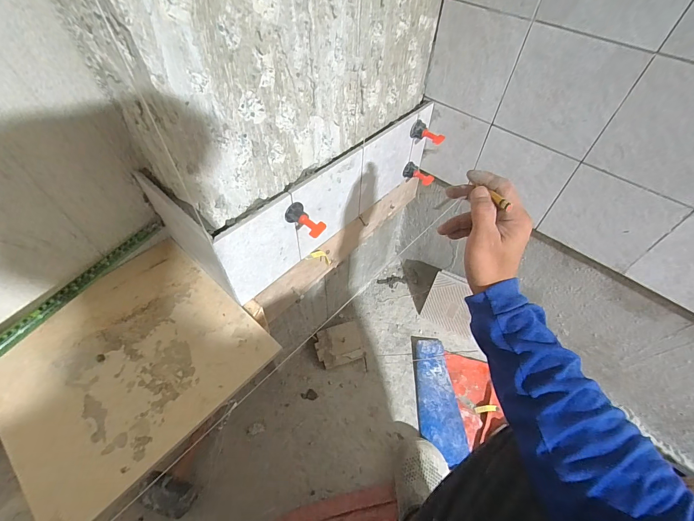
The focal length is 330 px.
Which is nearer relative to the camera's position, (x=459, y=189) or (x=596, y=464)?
(x=596, y=464)

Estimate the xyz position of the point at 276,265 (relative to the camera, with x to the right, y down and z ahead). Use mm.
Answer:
(-110, 8, 523)

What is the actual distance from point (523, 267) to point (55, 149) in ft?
2.69

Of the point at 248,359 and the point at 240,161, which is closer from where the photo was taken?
the point at 240,161

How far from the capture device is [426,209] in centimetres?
81.5

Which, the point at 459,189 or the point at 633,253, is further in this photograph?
the point at 633,253

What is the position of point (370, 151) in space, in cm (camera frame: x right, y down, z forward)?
(3.9, -17.8, 54.3)

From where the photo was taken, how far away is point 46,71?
35.6 cm

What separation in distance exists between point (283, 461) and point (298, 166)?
2.059 feet

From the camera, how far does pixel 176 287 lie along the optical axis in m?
0.52

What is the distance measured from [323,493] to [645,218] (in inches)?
29.66

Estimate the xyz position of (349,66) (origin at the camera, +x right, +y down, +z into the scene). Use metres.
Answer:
(0.004, -0.254, 0.435)

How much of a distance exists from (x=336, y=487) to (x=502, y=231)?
0.64m

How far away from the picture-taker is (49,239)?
447 millimetres

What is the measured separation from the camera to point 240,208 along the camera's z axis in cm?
43.4

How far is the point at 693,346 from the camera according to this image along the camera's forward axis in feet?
1.88

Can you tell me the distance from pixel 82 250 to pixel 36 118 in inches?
7.47

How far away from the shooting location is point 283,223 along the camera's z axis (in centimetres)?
47.6

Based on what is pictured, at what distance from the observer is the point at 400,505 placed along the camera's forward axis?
64.6cm

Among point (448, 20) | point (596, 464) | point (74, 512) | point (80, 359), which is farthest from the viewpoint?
point (448, 20)

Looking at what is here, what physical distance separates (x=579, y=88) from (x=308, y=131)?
1.231ft

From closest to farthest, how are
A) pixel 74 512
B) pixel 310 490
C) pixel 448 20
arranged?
pixel 74 512, pixel 448 20, pixel 310 490

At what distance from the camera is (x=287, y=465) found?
28.25 inches
